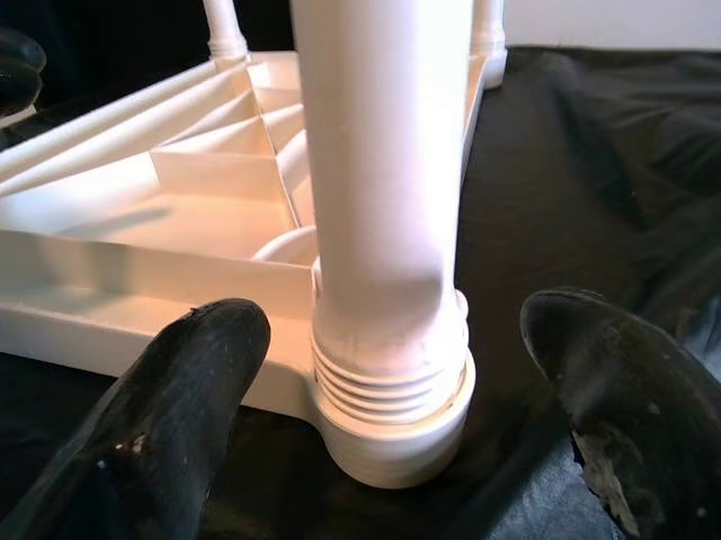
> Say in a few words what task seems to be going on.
Assembling a white shelf unit
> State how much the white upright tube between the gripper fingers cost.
The photo doesn't show what the tube cost, so I can't tell.
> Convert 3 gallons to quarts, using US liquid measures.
12 quarts
> Compute the depth of point column 356, row 344 in camera coordinates.
11.3 cm
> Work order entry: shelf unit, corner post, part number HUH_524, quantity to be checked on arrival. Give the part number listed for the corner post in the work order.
The part number listed for the corner post is HUH_524.
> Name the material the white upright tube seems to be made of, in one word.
Plastic
